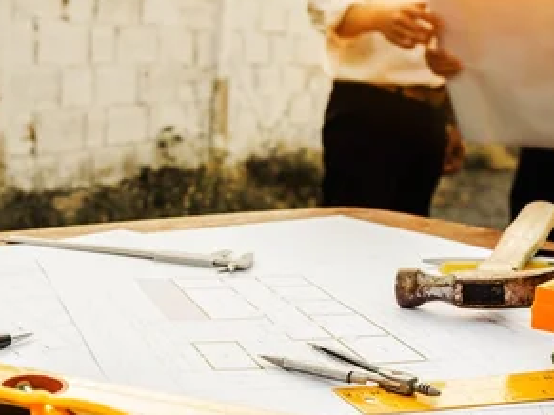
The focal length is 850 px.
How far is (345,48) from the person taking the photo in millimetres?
2389

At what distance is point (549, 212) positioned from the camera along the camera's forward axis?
1138 millimetres

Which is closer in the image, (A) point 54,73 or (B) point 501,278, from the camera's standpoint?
(B) point 501,278

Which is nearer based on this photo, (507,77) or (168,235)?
(168,235)

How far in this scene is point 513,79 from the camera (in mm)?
1823

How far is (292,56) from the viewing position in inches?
210

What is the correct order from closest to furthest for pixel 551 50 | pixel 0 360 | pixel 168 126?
pixel 0 360, pixel 551 50, pixel 168 126

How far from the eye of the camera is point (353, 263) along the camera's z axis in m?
1.13

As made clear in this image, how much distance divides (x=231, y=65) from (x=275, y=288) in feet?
12.6

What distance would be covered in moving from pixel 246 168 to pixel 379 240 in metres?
3.79

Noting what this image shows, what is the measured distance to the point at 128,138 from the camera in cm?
408

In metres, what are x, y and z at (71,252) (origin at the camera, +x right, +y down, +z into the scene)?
(-0.26, 0.06, 1.07)

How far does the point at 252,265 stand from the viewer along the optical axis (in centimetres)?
107

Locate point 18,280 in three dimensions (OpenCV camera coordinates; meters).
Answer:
(-0.29, 0.08, 0.92)

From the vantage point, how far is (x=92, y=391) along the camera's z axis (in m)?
0.57

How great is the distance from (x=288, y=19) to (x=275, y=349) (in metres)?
4.61

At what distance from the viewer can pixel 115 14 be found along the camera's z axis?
152 inches

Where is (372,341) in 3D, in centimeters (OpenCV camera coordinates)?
(9, 13, 82)

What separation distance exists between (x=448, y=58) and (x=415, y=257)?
2.75ft

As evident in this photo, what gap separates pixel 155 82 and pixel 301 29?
4.91 feet

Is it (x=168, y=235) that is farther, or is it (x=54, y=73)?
(x=54, y=73)

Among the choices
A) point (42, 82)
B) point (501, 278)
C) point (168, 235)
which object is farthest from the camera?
point (42, 82)

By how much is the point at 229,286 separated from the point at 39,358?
1.01 ft
